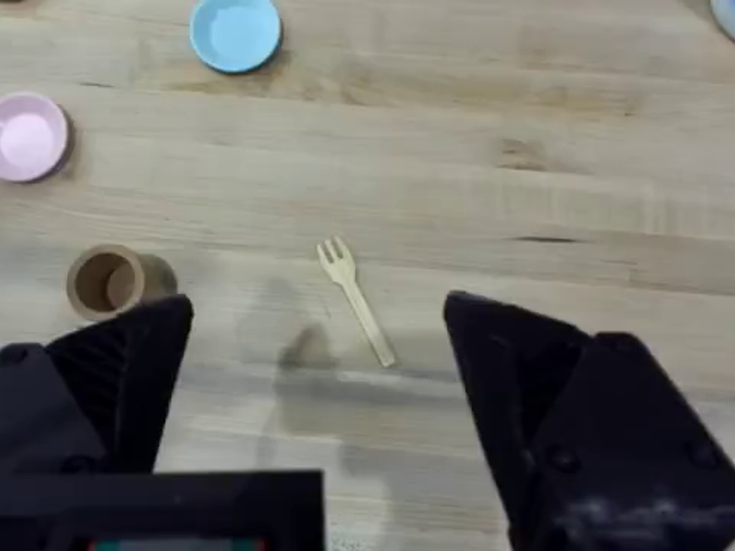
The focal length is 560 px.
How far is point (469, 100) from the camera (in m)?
0.476
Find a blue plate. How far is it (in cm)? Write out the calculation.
Position in the image: (236, 25)
Opposite edges: (190, 36), (279, 36)
Apparent size = 279 - 190 = 89 px
Physical size ≈ 7.7 cm
Distance = focal length × physical size / apparent size = 560 × 7.7 / 89 = 48.4 cm
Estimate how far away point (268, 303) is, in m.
0.456
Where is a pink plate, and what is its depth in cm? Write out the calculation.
Position in the image: (22, 129)
Opposite edges: (22, 92), (22, 181)
Apparent size = 181 - 92 = 89 px
Physical size ≈ 7.9 cm
Distance = focal length × physical size / apparent size = 560 × 7.9 / 89 = 49.7 cm
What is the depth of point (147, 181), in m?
0.475
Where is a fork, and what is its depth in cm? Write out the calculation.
Position in the image: (339, 265)
Opposite edges: (324, 240), (396, 358)
Apparent size = √((396 - 324)² + (358 - 240)²) = 138 px
Physical size ≈ 11.1 cm
Distance = focal length × physical size / apparent size = 560 × 11.1 / 138 = 45.0 cm
